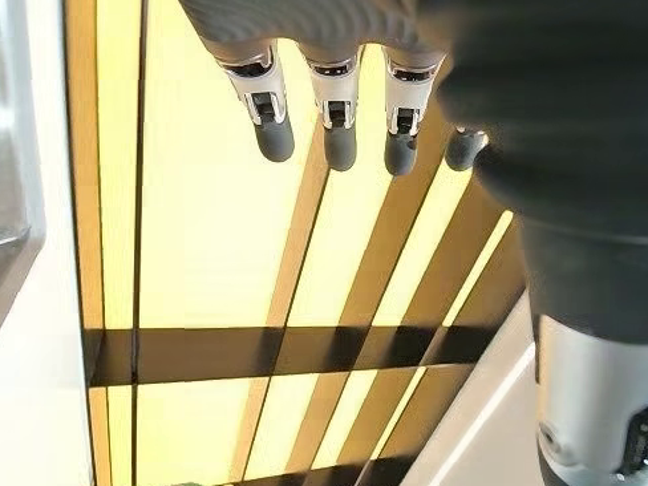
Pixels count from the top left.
[request] What's the camera's distance to the spot at pixel (588,292)? Round it.
[reply] 7 centimetres
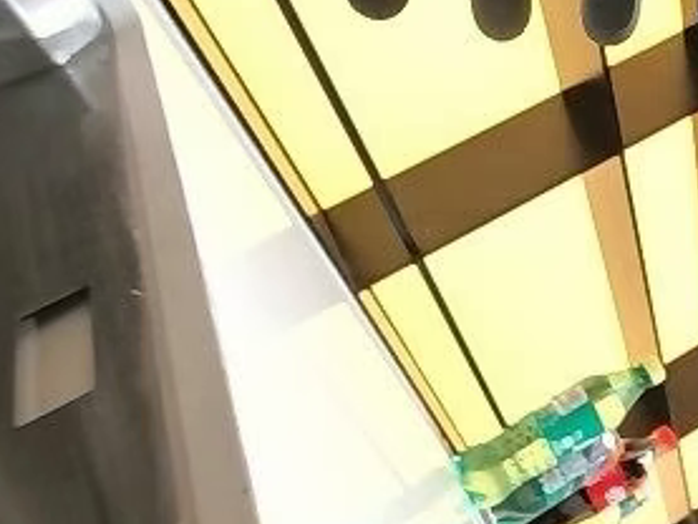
[request] What's the camera's distance to the spot at pixel (215,517)? Round it.
[reply] 22 centimetres
